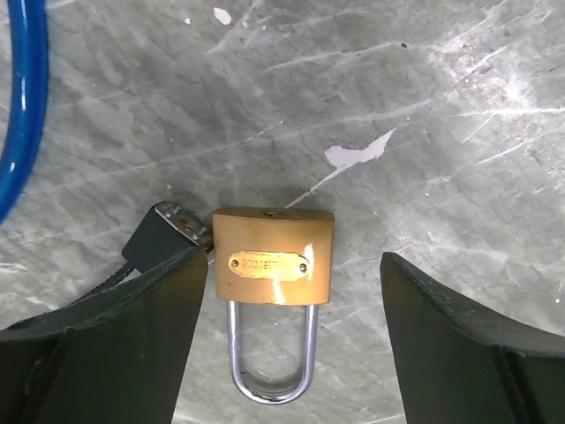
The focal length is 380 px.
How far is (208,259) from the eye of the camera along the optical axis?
0.654ft

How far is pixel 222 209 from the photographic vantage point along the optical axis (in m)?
0.188

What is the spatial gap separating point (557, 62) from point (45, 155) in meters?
0.241

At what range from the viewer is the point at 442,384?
0.261 ft

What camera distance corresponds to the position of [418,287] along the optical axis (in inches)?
3.99

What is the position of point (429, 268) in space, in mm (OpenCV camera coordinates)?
(75, 29, 190)

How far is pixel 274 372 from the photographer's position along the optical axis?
21.9 cm

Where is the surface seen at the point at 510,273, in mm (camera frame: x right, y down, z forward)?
(117, 31, 186)

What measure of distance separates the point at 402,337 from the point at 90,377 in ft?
0.276

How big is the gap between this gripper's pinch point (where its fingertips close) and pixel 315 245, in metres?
0.030

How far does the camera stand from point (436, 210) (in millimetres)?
181

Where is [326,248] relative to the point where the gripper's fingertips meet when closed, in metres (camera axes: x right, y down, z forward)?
(0.016, -0.001, 0.028)

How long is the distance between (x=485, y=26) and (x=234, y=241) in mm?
145

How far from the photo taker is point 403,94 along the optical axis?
167 millimetres

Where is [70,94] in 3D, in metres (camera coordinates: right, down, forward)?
(-0.099, -0.054, 0.184)

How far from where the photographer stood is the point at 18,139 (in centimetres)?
18.3

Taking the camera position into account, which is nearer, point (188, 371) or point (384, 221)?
point (384, 221)

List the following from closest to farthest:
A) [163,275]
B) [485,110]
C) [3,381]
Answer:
[3,381], [163,275], [485,110]

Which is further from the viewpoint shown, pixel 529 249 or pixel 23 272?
pixel 23 272

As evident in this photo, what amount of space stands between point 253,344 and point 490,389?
17.0 centimetres

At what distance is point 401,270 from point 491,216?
9.0 cm

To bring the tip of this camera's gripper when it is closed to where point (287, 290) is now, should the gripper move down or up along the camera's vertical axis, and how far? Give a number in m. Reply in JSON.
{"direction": "down", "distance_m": 0.019}

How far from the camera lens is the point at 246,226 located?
177 millimetres

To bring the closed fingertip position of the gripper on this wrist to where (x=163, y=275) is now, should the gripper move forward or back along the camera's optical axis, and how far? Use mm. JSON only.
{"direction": "back", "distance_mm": 35}

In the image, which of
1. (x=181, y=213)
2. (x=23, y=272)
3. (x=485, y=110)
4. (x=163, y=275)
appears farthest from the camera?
(x=23, y=272)

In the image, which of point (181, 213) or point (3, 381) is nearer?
point (3, 381)

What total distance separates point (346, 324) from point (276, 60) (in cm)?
13.8
